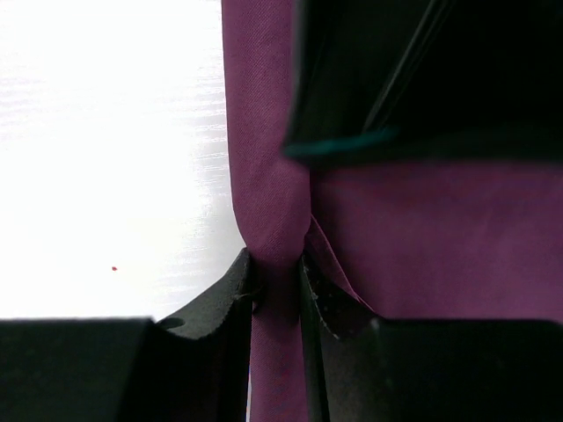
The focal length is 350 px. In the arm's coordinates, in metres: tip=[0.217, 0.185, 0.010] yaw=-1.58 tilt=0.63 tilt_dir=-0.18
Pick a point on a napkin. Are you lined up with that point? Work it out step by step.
Napkin: at (265, 175)
Where the gripper would land, going straight down: (275, 259)
Error right in the image: about -0.004 m
Error up in the image: about 0.038 m
Image right, in the arm's axes = (cos(yaw), sin(yaw)) = (cos(-1.58), sin(-1.58)) = (-0.009, -1.000)
Image up, in the arm's axes = (-sin(yaw), cos(yaw)) = (1.000, -0.009)
Move = error right * image right + error up * image up = -0.004 * (-0.009, -1.000) + 0.038 * (1.000, -0.009) = (0.038, 0.004) m
New position = tip + move = (0.217, 0.185) + (0.038, 0.004) = (0.255, 0.189) m
Length of the move = sqrt(0.038^2 + 0.004^2) = 0.038 m
Lined up (within 0.02 m)? 0.038 >= 0.02, so no
